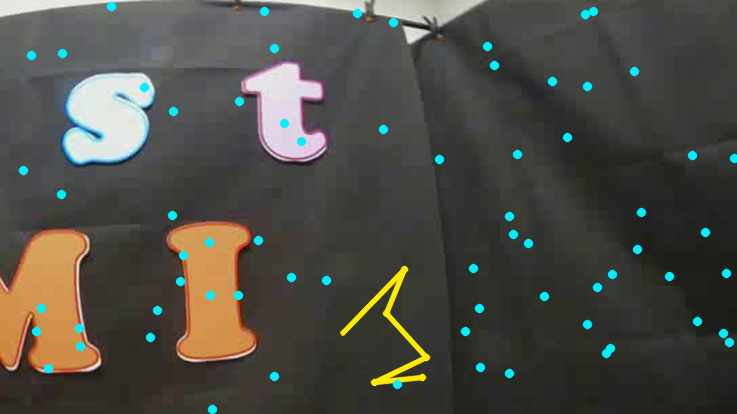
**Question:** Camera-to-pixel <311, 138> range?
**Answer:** 990 mm

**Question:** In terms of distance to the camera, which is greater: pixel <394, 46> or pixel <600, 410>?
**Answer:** Pixel <394, 46>

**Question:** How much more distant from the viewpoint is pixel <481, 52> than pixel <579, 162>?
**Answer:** 241 mm

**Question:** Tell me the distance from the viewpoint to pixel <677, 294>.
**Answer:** 608 mm

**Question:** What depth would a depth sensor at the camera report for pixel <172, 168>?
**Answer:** 833 mm

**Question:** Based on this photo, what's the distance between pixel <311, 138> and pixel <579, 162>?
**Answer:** 587 mm

